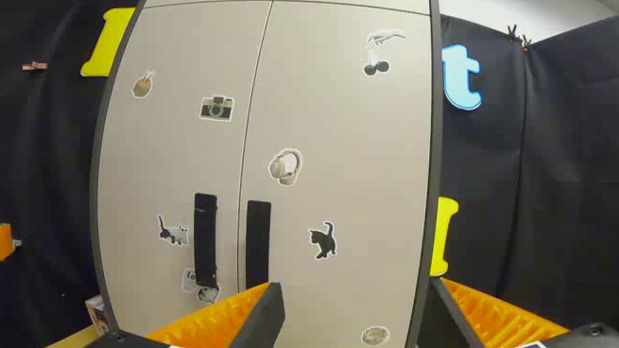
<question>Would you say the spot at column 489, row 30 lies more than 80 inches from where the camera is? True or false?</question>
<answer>false</answer>
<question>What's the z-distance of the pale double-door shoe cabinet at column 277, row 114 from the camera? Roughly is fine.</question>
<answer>around 15 inches</answer>
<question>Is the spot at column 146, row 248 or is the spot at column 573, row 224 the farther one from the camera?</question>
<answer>the spot at column 573, row 224</answer>
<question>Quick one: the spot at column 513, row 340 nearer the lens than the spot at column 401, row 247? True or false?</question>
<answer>true</answer>
